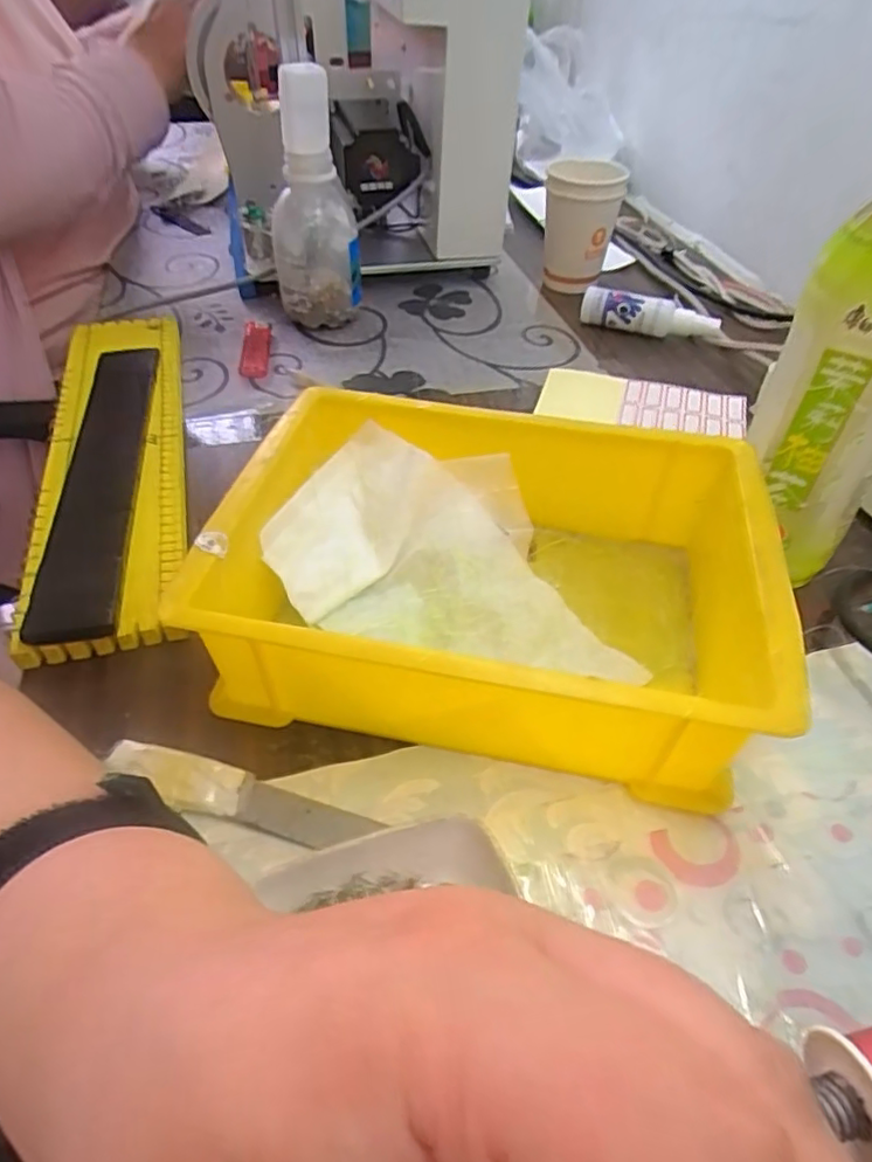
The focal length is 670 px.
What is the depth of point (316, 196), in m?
0.497
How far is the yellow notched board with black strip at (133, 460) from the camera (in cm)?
43.5
